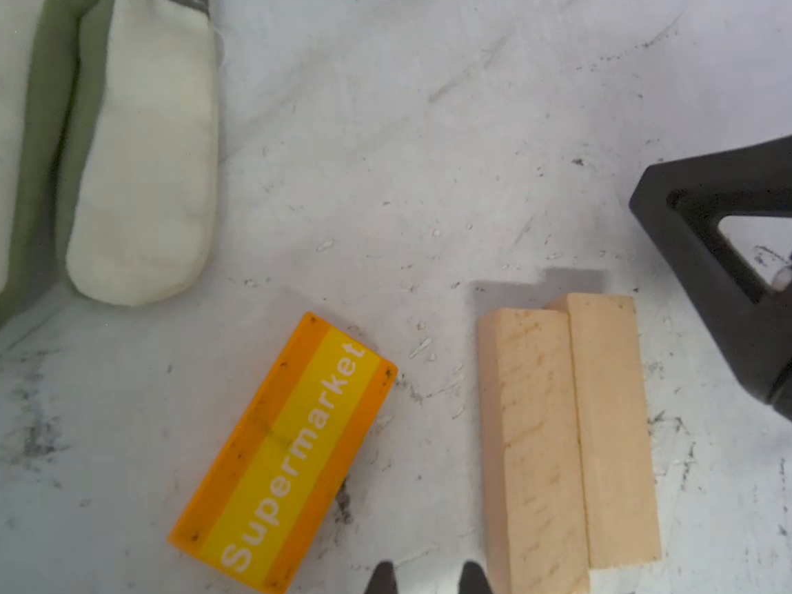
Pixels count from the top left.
> Trimming a strip off just one side edge, which side, left or right, would you crop to cut out the orange rectangular block at x=254, y=514 but keep the cream-and-green cloth glove? Return JSON.
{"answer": "right"}
> To push the cream-and-green cloth glove toward the orange rectangular block at x=254, y=514, which side of the cream-and-green cloth glove does my hand go on, left or right, from the camera's view? Return JSON.
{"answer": "left"}
